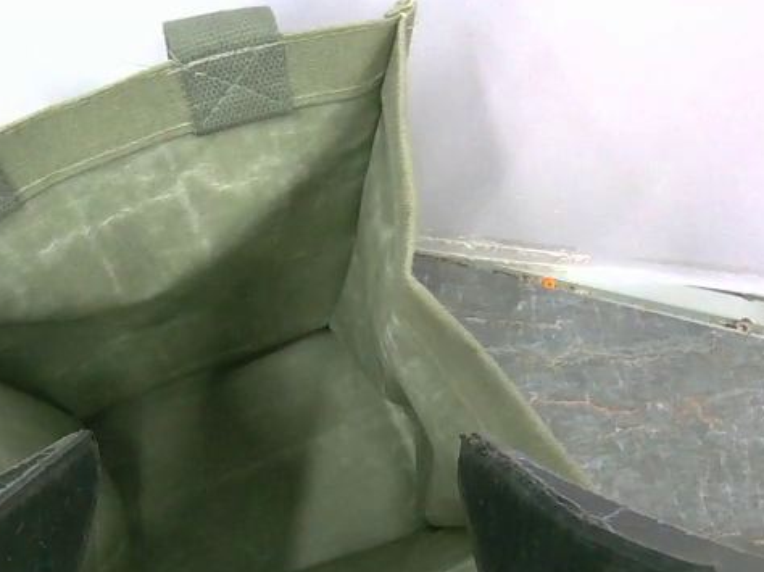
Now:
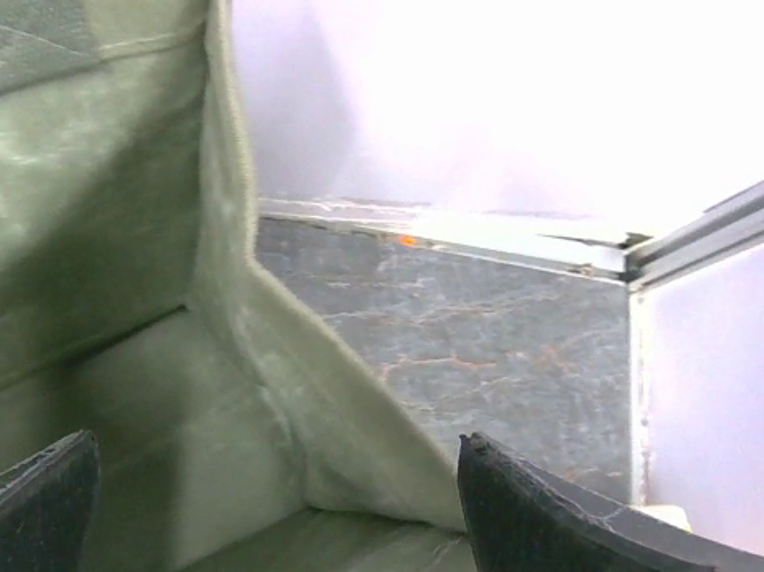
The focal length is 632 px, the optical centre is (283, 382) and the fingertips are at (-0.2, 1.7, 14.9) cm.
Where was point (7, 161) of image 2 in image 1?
[207, 187]
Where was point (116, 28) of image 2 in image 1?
[310, 82]
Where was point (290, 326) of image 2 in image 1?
[436, 334]
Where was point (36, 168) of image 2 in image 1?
[228, 193]
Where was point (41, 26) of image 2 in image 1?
[251, 81]
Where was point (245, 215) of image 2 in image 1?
[406, 236]
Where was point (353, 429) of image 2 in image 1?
[484, 431]
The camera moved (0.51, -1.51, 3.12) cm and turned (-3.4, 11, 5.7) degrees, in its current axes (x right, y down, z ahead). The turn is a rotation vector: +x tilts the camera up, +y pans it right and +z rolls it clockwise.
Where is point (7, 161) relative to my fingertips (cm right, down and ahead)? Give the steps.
Match in image 1: (207, 187)
Lens distortion: small
Without the rotation = (207, 187) rotated by (3.4, -11, -5.7) degrees = (54, 150)
Disparity in x = 54 - 7 = 47 px
Pixels from centre = 54 - 283 = -229 px
Depth = (focal length * move right - pixels from centre * move ahead) / disparity = (632 * 0.51 - (-229) * 3.12) / 47 = (322.32 - (-714.48)) / 47 = 1036.8 / 47 = 22.1 cm
Right of the camera: about -9.8 cm
Down from the camera: about -7.8 cm
Offset = (right, down, depth) - fingertips = (-9.8, -7.8, 22.1) - (-0.2, 1.7, 14.9) = (-9.6, -9.5, 7.2) cm
If I closed now, would that point be between the fingertips? no
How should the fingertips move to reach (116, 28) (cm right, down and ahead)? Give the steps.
Match in image 1: (310, 82)
Lens distortion: small
Without the rotation = (310, 82) rotated by (3.4, -11, -5.7) degrees = (154, 35)
Disparity in x = 154 - 116 = 38 px
Pixels from centre = 154 - 283 = -129 px
Depth = (focal length * move right - pixels from centre * move ahead) / disparity = (632 * 0.51 - (-129) * 3.12) / 38 = (322.32 - (-402.48)) / 38 = 724.8 / 38 = 19.1 cm
Right of the camera = (x - centre x) * depth / focal length = (116 - 283) * 19.1 / 632 = -5.0 cm
Down from the camera = (y - centre y) * depth / focal length = (28 - 382) * 19.1 / 632 = -10.7 cm
Offset = (right, down, depth) - fingertips = (-5.0, -10.7, 19.1) - (-0.2, 1.7, 14.9) = (-4.8, -12.4, 4.2) cm
If I closed now, would that point be between the fingertips? no
